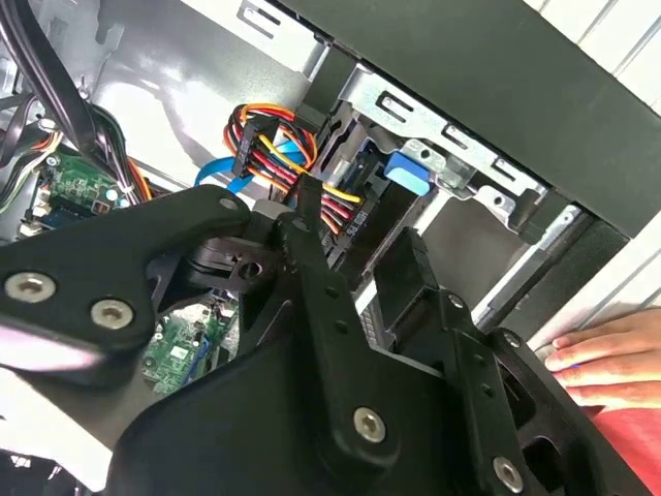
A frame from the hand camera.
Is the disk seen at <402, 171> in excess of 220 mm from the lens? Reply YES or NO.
NO
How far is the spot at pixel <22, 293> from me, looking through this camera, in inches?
2.4 in
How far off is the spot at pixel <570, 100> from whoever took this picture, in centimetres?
12.7 cm
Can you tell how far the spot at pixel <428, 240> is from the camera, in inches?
10.7 in
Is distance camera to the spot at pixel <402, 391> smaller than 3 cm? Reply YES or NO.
NO
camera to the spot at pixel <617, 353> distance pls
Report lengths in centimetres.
37.0 cm
